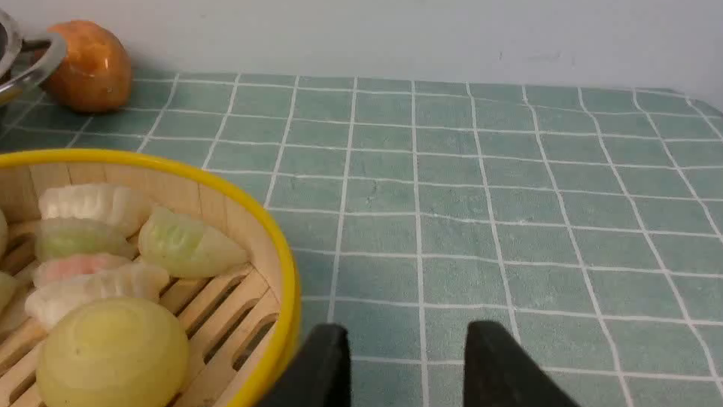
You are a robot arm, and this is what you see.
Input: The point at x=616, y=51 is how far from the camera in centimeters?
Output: 56.3 centimeters.
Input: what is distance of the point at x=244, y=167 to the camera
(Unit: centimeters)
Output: 46.4 centimeters.
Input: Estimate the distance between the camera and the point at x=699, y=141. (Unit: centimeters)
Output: 51.6 centimeters.
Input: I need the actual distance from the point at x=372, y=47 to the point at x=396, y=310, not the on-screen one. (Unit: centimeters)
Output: 27.6 centimeters.
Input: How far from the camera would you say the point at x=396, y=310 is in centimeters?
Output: 35.9 centimeters.
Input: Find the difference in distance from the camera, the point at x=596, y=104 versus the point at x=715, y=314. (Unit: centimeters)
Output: 19.6 centimeters.
